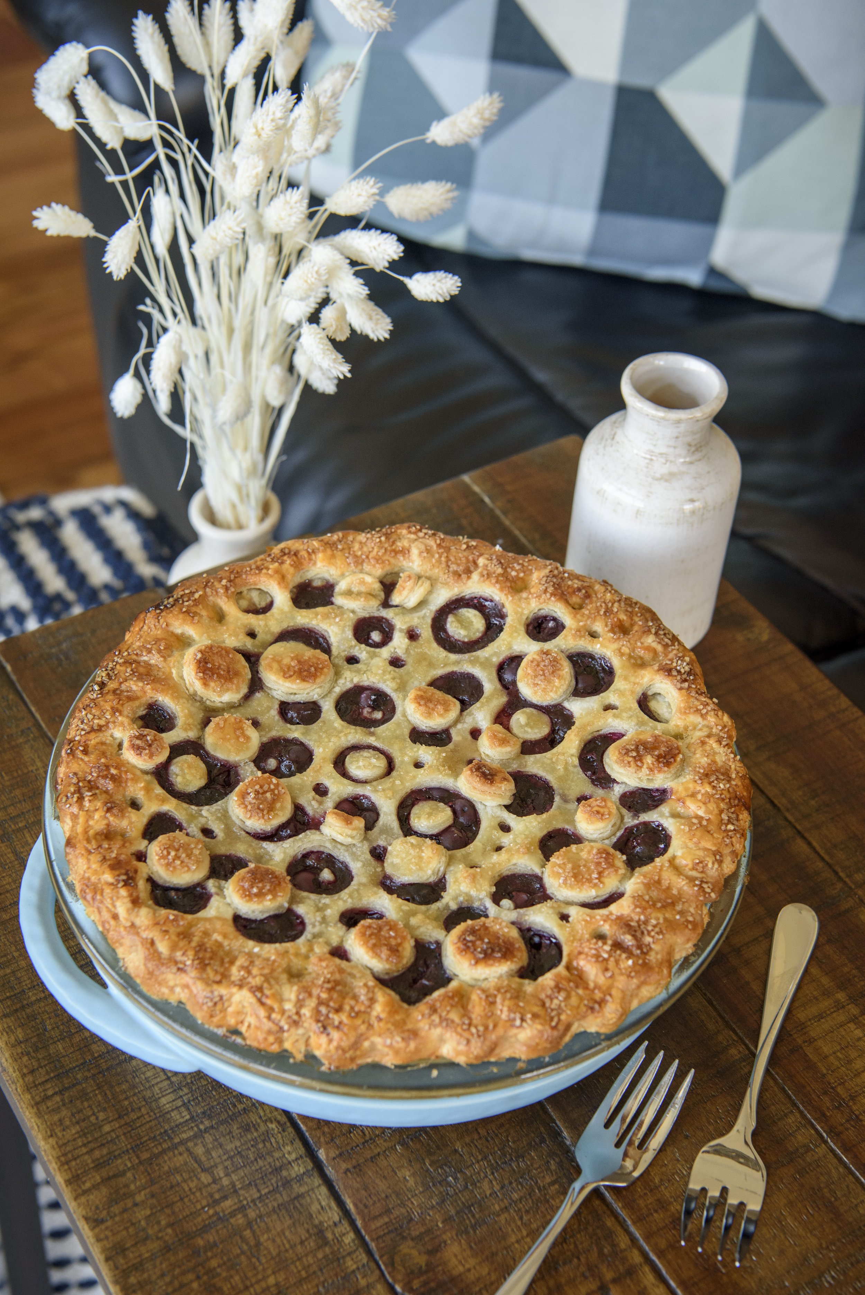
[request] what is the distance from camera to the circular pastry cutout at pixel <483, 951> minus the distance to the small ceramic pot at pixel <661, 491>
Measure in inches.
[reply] -5.6
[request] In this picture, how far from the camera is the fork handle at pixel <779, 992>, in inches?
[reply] 25.9
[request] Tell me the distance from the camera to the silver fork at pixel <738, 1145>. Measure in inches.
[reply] 24.2
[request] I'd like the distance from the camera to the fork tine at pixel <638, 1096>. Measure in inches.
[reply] 24.5
